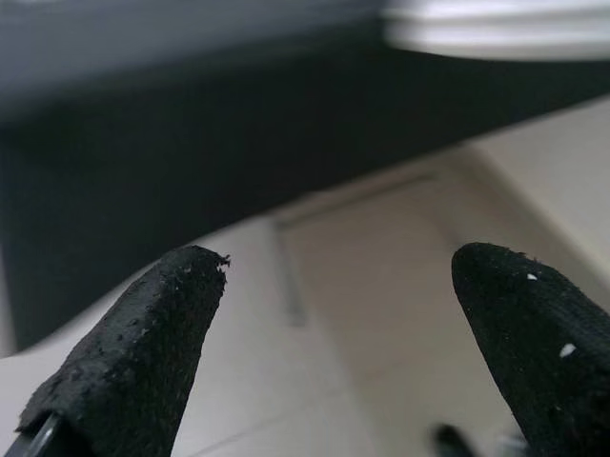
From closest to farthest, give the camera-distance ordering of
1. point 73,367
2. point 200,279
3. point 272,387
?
point 73,367 < point 200,279 < point 272,387

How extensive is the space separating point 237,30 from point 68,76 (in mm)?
82

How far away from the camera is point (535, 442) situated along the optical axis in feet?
0.222

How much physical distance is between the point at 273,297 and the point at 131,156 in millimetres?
692

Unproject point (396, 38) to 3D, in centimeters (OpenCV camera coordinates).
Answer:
(4.6, -10.3, 20.9)

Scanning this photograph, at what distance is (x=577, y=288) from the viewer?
71 mm

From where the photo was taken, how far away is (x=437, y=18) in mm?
209

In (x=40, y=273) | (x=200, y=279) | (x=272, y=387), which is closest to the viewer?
(x=200, y=279)

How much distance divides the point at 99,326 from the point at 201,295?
0.95 inches

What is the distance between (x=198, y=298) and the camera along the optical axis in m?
0.083

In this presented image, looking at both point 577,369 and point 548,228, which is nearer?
point 577,369

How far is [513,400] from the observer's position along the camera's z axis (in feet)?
0.247

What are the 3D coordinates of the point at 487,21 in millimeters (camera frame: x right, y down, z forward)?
(96, -112, 210)

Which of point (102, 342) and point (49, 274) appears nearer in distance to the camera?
point (102, 342)

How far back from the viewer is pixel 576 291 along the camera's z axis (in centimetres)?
7.0

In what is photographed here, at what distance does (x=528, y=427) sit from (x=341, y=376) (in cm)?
77.6

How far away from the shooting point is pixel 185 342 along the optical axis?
2.97 inches

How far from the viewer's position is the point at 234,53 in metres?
0.191

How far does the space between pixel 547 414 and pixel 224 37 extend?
19.6 cm

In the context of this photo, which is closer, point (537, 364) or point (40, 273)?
point (537, 364)

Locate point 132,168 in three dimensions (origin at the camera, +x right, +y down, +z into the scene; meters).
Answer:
(-0.091, -0.031, 0.198)

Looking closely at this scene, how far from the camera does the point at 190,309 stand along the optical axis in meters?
0.079
